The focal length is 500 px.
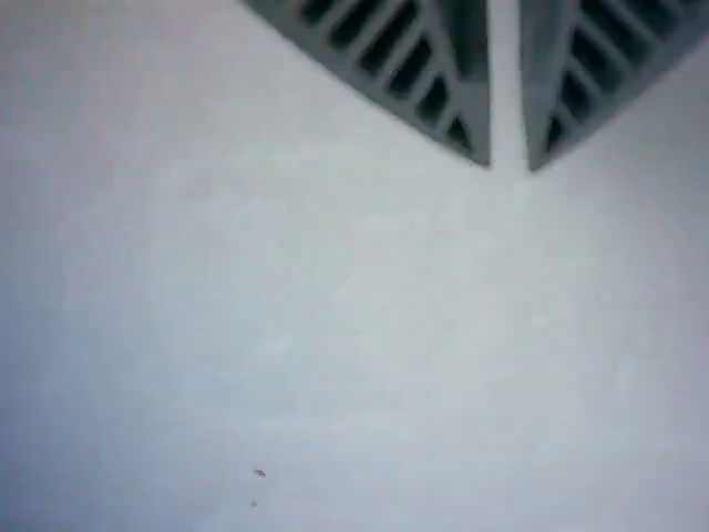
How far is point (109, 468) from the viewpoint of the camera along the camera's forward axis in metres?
0.16

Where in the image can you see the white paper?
[332,334]

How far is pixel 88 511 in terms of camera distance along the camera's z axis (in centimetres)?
15.2

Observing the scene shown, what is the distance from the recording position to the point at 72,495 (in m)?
0.15

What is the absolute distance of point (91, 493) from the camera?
15.3cm

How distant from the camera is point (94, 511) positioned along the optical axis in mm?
152
